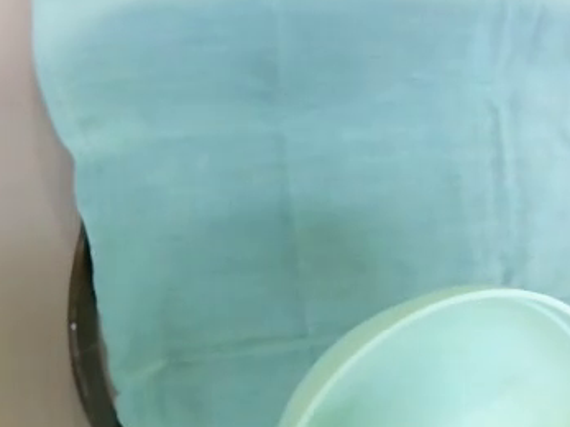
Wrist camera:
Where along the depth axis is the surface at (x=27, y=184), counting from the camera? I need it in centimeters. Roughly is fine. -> 24
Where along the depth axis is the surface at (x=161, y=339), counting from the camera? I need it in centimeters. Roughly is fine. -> 25
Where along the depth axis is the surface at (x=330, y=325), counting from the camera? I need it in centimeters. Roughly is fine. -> 28
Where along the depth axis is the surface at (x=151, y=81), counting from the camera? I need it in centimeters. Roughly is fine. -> 24
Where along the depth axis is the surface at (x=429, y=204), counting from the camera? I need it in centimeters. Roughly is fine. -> 29
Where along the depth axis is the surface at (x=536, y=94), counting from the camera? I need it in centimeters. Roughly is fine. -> 31
